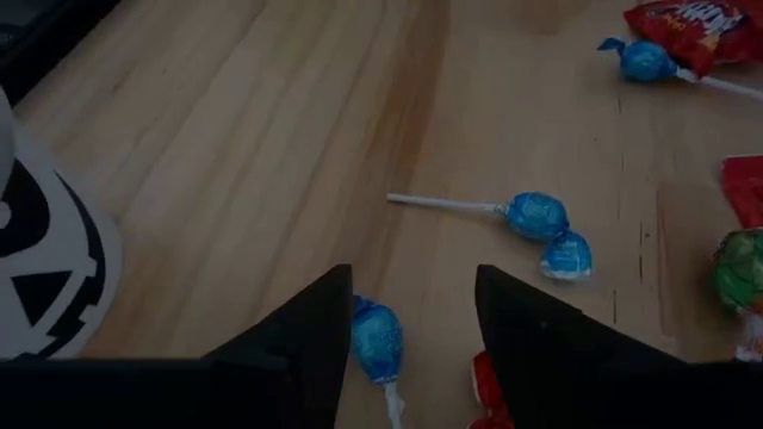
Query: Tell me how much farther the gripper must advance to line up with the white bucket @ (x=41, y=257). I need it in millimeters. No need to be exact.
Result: 26 mm
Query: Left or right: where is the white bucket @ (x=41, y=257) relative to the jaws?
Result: left
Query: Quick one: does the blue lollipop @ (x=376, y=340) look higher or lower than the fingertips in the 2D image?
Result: lower
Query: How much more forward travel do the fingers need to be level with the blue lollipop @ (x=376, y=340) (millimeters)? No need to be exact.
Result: 18 mm
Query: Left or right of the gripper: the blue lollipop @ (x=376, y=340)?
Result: left
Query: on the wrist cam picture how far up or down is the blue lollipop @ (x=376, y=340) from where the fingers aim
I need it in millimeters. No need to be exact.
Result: down 33 mm
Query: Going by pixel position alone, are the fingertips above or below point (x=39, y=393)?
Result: above
